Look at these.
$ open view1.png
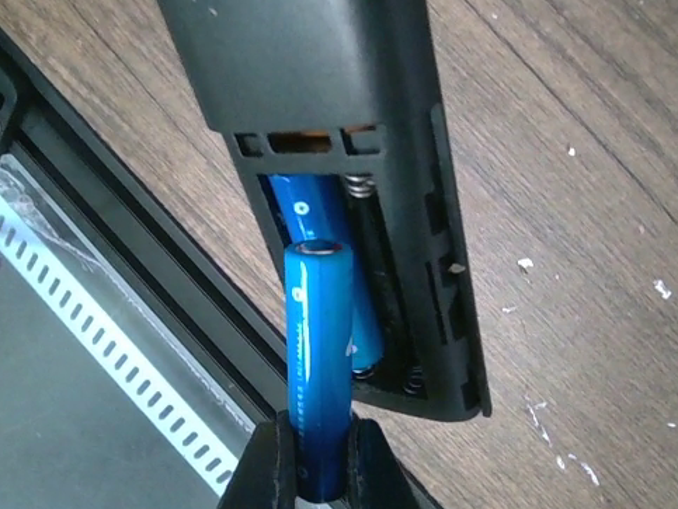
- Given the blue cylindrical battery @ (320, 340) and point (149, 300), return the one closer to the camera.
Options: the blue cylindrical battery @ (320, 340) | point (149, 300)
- the blue cylindrical battery @ (320, 340)
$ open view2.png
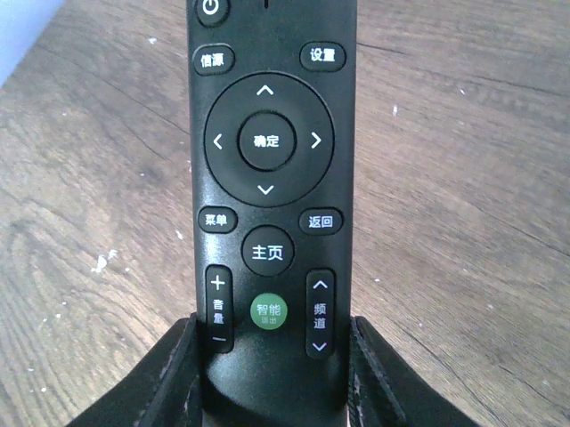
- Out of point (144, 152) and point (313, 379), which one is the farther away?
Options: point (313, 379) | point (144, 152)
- point (144, 152)
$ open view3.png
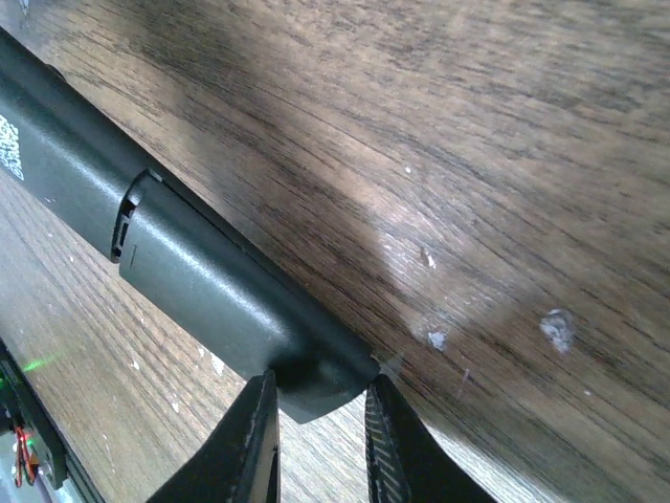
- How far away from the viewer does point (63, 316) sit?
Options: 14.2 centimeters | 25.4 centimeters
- 25.4 centimeters
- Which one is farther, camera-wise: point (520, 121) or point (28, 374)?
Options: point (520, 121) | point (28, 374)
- point (28, 374)
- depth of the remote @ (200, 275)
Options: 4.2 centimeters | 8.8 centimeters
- 8.8 centimeters
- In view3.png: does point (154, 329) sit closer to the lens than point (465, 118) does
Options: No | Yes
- No
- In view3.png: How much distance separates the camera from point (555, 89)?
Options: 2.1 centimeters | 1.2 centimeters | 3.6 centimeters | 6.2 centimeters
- 6.2 centimeters
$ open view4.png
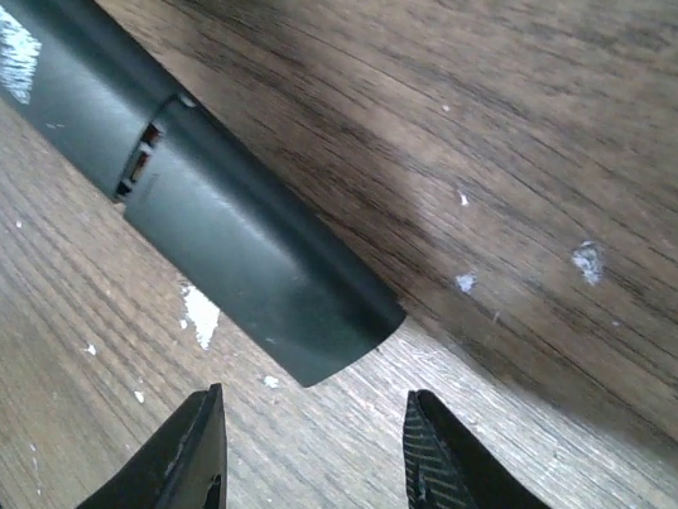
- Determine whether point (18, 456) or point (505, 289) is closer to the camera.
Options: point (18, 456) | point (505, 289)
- point (505, 289)
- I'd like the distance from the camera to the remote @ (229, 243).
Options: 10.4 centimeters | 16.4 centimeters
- 10.4 centimeters
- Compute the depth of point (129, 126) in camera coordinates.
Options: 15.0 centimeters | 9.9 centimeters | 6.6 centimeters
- 9.9 centimeters
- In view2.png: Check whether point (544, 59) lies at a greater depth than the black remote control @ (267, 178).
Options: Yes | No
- Yes
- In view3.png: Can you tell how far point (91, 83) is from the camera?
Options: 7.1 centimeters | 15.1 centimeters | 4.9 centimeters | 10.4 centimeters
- 15.1 centimeters
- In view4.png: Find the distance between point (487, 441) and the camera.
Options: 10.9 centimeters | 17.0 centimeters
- 10.9 centimeters
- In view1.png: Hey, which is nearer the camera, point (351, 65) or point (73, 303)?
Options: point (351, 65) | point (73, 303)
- point (351, 65)
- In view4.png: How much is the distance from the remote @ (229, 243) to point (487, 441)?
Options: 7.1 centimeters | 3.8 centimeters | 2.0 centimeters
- 7.1 centimeters
